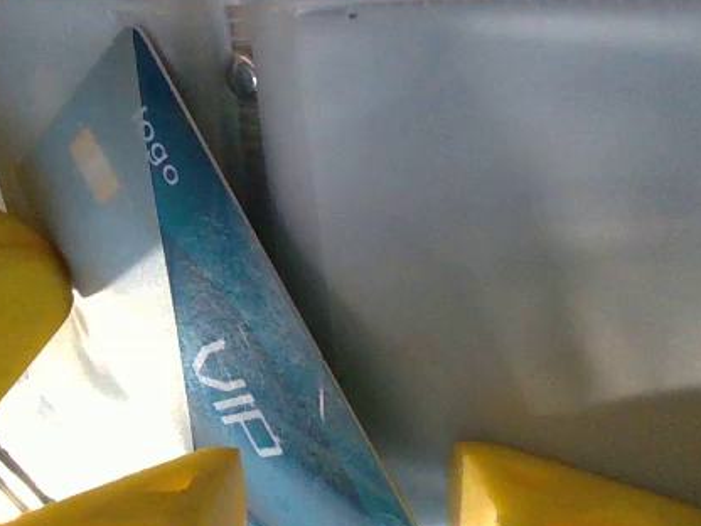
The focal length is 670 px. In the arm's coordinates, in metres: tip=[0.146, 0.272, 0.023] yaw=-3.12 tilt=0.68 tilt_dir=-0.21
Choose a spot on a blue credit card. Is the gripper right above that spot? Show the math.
Blue credit card: pixel (248, 378)
Going straight down, the gripper lands at: (361, 465)
Gap right in the picture ≈ -0.020 m
Gap up in the picture ≈ 0.008 m
Picture right, in the arm's axes = (cos(yaw), sin(yaw)) = (cos(-3.12), sin(-3.12)) = (-1.000, -0.022)
Picture up, in the arm's axes = (-sin(yaw), cos(yaw)) = (0.022, -1.000)
Move = gap right × picture right + gap up × picture up = -0.020 × (-1.000, -0.022) + 0.008 × (0.022, -1.000) = (0.020, -0.008) m
Target = tip + move = (0.146, 0.272) + (0.020, -0.008) = (0.166, 0.264) m
Length of the move = √(0.020² + (-0.008)²) = 0.022 m
Lined up (within 0.02 m)? 0.022 ≥ 0.02, so no
